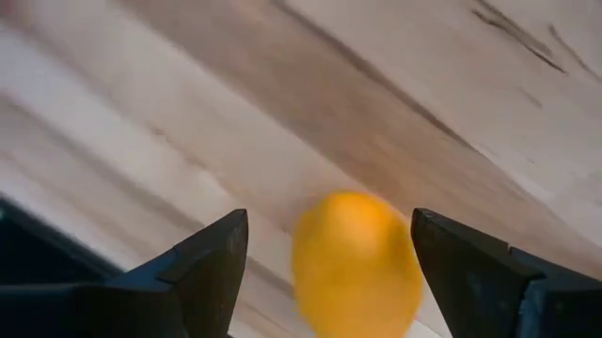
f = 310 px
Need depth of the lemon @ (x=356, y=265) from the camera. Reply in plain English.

The camera is separated from the lemon @ (x=356, y=265) by 0.122 metres.

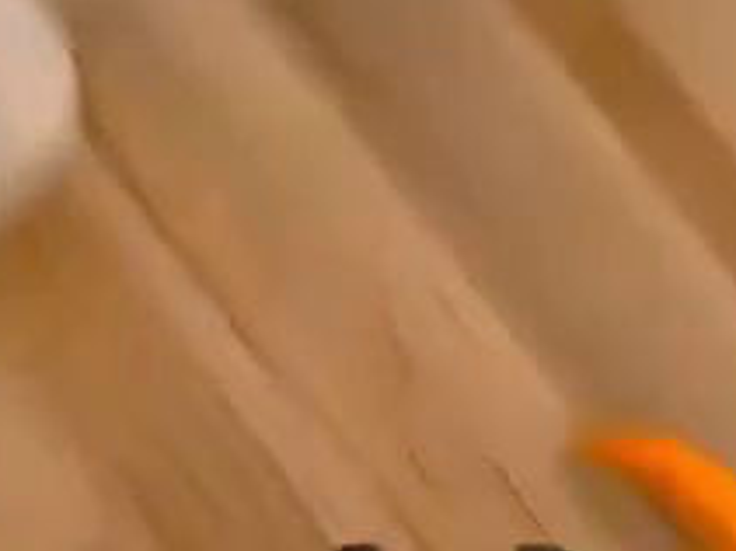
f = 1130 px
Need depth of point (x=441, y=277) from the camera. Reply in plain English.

The camera is separated from point (x=441, y=277) by 0.247 metres.

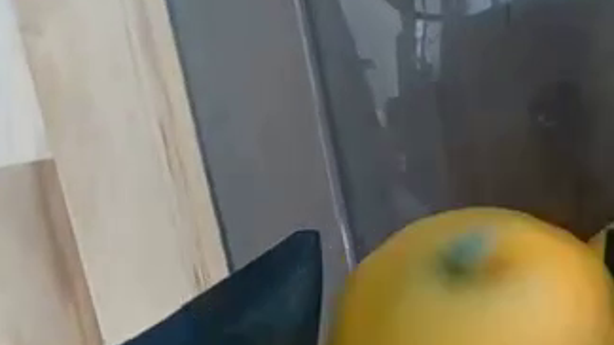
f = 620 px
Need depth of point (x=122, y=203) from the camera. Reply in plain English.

The camera is separated from point (x=122, y=203) by 0.204 metres.

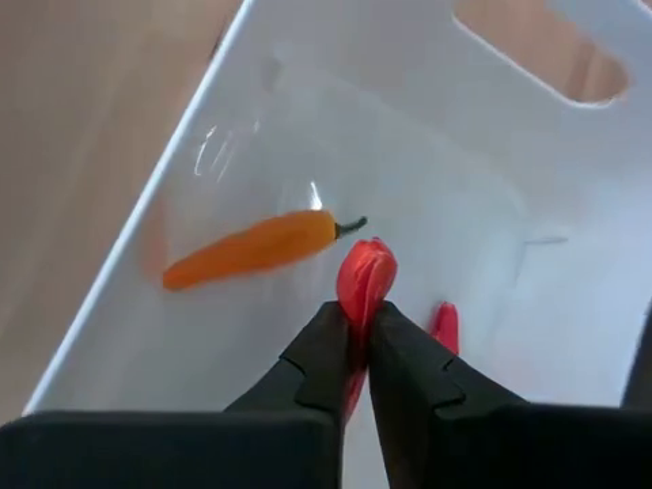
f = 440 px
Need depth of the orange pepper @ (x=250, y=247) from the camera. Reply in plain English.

The camera is separated from the orange pepper @ (x=250, y=247) by 0.143 metres.

